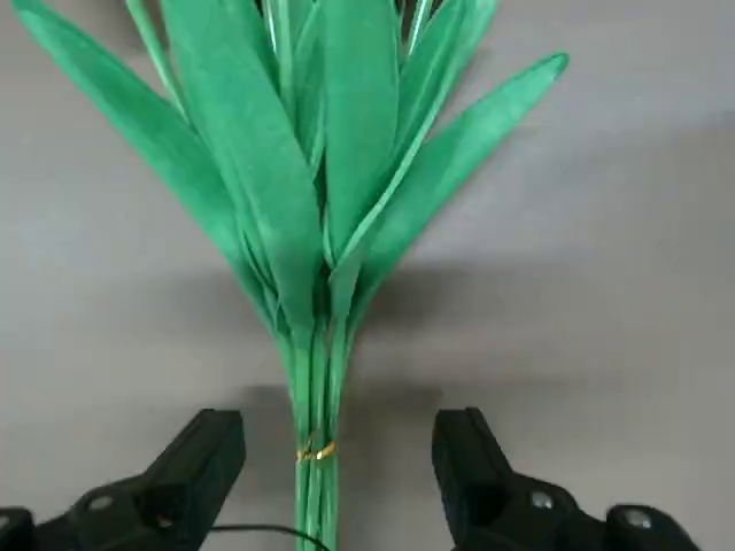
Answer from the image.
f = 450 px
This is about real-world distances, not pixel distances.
Operator: how far pixel (636,59) from pixel (671,379)
Tell me briefly.
Robot: Straight-line distance, pixel (636,59) to pixel (671,379): 13.6cm.
Operator: From the camera's point of view, is pixel (348,121) or pixel (532,253) farther away? Use a full sentence.
Robot: Ranking pixel (532,253) and pixel (348,121) by depth, the farther comes out as pixel (532,253).
Operator: Which is the more distant of pixel (357,25) and pixel (636,59)? Use a full sentence.
Robot: From the camera's viewpoint, the farther of pixel (357,25) and pixel (636,59) is pixel (636,59).
Operator: Estimate the true distance between pixel (532,253) and pixel (357,25). Use a full sentence.
Robot: From pixel (532,253) to pixel (357,25) it is 12.1cm.
Operator: Roughly how much farther back than pixel (216,62) is pixel (594,320)? Use a full sentence.
Robot: The distance from the camera to pixel (594,320) exceeds that to pixel (216,62) by 8.8cm.
Operator: Pixel (594,320) and pixel (216,62): distance? Use a full sentence.
Robot: A straight line from pixel (594,320) to pixel (216,62) would be 17.2cm long.
